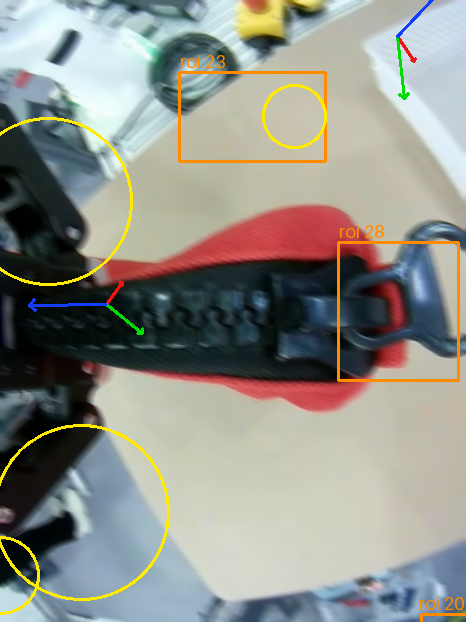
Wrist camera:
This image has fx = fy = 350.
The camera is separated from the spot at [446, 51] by 24.6 cm.
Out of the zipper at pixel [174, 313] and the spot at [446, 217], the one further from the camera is the spot at [446, 217].
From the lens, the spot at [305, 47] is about 31.0 cm away.
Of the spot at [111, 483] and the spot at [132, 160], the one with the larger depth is the spot at [111, 483].
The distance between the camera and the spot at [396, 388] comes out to 30.9 cm.
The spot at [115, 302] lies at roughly 7.6 cm from the camera.
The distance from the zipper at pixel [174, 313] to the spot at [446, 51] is 41.0 cm.
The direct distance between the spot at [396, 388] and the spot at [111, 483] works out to 175.7 cm.
